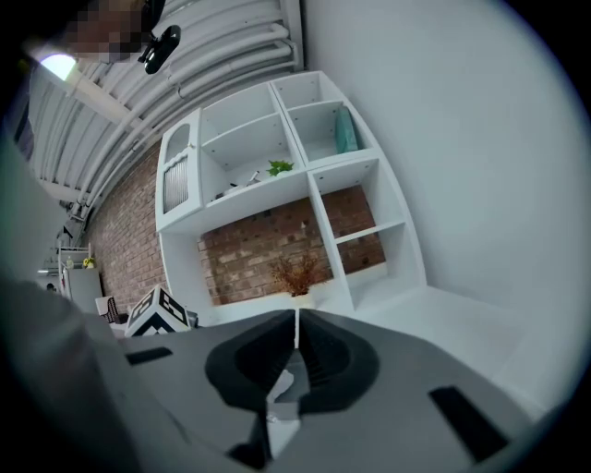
[INFO] the point at [252, 282] observed depth: 74 centimeters.
[INFO] the point at [232, 248] camera range: 77 centimeters.
[INFO] estimated 3D distance, the point at [252, 282] to the point at [395, 183]: 81 centimeters.
[INFO] d(the point at [393, 165], the point at [230, 149]): 72 centimeters.
[INFO] the point at [246, 288] depth (from camera): 74 centimeters.
[INFO] camera depth of the point at [282, 227]: 75 centimeters.
[INFO] far object the point at [230, 149] vs the point at [395, 183]: The point at [230, 149].
[INFO] the point at [393, 165] depth estimate: 40 centimeters.
